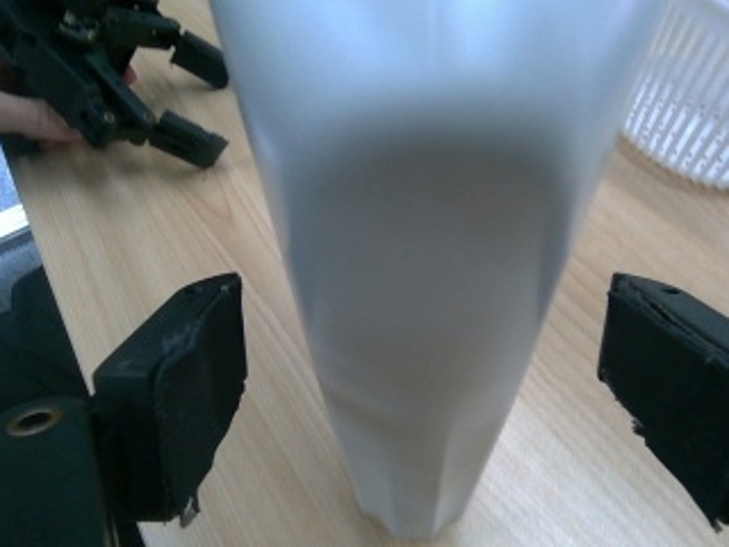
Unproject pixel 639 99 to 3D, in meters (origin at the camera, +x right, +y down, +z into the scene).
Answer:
(0.153, -0.097, 0.269)

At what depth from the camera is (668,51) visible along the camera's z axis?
24.0cm

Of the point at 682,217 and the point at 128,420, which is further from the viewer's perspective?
the point at 682,217

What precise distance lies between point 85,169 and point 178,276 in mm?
120

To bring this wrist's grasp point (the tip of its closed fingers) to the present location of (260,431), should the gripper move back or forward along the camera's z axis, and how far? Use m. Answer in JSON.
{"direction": "forward", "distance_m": 0.102}

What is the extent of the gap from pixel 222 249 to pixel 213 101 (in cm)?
14.0

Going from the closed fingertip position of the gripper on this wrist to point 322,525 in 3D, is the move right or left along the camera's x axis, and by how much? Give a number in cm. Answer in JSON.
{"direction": "left", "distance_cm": 2.8}

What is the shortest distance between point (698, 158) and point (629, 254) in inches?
2.58

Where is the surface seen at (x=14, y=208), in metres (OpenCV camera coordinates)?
(-0.870, -0.162, 1.247)

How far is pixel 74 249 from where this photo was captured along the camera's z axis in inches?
11.23

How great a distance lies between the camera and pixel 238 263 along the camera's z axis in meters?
0.269

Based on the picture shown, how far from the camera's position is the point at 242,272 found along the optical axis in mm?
265

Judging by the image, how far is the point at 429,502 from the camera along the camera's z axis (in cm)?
15.7

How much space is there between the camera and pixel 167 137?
0.286m

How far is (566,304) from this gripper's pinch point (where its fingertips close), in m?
0.151

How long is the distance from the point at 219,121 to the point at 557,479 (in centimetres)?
29.6

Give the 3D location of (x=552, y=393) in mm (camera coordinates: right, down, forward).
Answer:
(82, 52, 212)

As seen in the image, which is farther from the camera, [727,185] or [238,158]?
[238,158]

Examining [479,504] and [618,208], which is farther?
[618,208]

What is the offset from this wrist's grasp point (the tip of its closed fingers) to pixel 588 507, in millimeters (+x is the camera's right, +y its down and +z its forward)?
(74, 81, 73)

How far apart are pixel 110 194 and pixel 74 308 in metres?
0.082

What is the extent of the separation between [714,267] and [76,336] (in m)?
0.322

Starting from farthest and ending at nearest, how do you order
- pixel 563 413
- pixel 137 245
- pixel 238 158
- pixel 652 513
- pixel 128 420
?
pixel 238 158
pixel 137 245
pixel 563 413
pixel 652 513
pixel 128 420

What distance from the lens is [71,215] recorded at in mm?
301

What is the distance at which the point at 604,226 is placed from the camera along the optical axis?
26.1 cm

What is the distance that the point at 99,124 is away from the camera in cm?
25.7

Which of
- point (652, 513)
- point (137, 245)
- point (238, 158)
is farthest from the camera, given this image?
point (238, 158)
